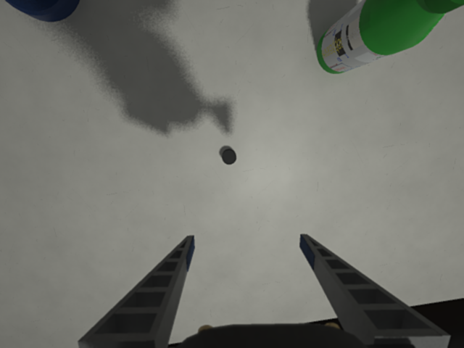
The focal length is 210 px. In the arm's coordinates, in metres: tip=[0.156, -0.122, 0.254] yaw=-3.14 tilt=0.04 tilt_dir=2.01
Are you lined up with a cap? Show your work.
Cap: at (229, 156)
Where the gripper would land: (235, 169)
Gap right in the picture ≈ -0.009 m
Gap up in the picture ≈ 0.022 m
Picture right, in the arm's axes = (cos(yaw), sin(yaw)) = (cos(-3.14), sin(-3.14)) = (-1.000, -0.002)
Picture up, in the arm's axes = (-sin(yaw), cos(yaw)) = (0.002, -1.000)
Move = gap right · picture right + gap up · picture up = -0.009 · (-1.000, -0.002) + 0.022 · (0.002, -1.000) = (0.009, -0.022) m
Goal = tip + move = (0.156, -0.122) + (0.009, -0.022) = (0.165, -0.144) m
Length of the move = √(0.009² + (-0.022)²) = 0.024 m
Lined up (within 0.02 m)? 0.024 ≥ 0.02, so no
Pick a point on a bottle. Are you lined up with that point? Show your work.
Bottle: at (378, 31)
Where the gripper would land: (235, 169)
Gap right in the picture ≈ 0.111 m
Gap up in the picture ≈ 0.140 m
Picture right, in the arm's axes = (cos(yaw), sin(yaw)) = (cos(-3.14), sin(-3.14)) = (-1.000, -0.002)
Picture up, in the arm's axes = (-sin(yaw), cos(yaw)) = (0.002, -1.000)
Move = gap right · picture right + gap up · picture up = 0.111 · (-1.000, -0.002) + 0.140 · (0.002, -1.000) = (-0.111, -0.140) m
Goal = tip + move = (0.156, -0.122) + (-0.111, -0.140) = (0.045, -0.262) m
Length of the move = √((-0.111)² + (-0.140)²) = 0.179 m
Lined up (within 0.02 m)? 0.179 ≥ 0.02, so no
